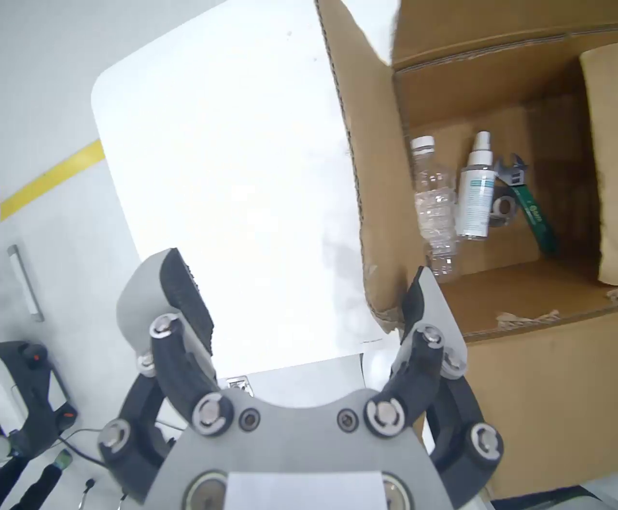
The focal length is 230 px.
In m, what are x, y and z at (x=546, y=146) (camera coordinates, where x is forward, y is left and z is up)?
(0.284, -0.336, 0.152)

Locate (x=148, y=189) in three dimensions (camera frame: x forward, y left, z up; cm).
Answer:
(39.3, 26.6, 12.0)

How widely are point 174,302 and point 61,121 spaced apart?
166.7 centimetres

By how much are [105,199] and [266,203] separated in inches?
45.27

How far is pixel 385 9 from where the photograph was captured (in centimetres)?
29.4

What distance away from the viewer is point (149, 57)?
1.164 feet

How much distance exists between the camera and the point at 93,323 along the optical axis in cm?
117.8

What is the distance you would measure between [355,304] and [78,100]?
1.585 metres

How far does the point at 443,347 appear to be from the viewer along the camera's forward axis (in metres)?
0.079

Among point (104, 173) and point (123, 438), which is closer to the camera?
point (123, 438)

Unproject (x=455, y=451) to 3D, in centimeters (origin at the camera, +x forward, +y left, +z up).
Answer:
(6.2, -4.5, -5.7)

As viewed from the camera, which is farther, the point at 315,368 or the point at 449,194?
the point at 315,368

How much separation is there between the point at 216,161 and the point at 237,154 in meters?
0.038

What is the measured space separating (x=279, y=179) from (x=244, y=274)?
0.165 meters

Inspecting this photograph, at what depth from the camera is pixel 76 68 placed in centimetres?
99.7

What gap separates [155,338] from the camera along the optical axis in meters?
0.072

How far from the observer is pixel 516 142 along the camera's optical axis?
11.45 inches

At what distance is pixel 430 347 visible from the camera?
7.9 centimetres

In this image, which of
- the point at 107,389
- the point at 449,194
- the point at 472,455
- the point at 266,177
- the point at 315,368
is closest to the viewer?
the point at 472,455

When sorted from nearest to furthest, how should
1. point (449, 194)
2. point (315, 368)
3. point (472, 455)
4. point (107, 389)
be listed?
point (472, 455), point (449, 194), point (315, 368), point (107, 389)

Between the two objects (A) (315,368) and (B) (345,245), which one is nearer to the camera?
(B) (345,245)

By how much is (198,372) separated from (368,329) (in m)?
0.344

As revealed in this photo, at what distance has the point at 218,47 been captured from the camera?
33.6 centimetres
